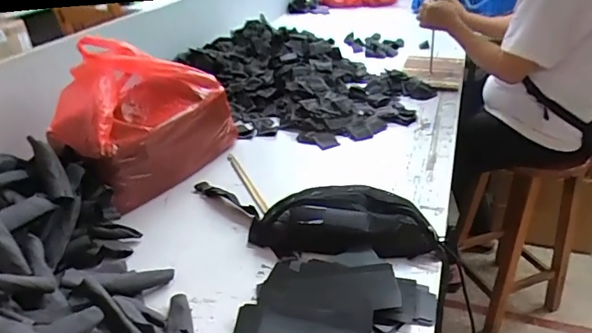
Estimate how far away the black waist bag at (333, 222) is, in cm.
73.9
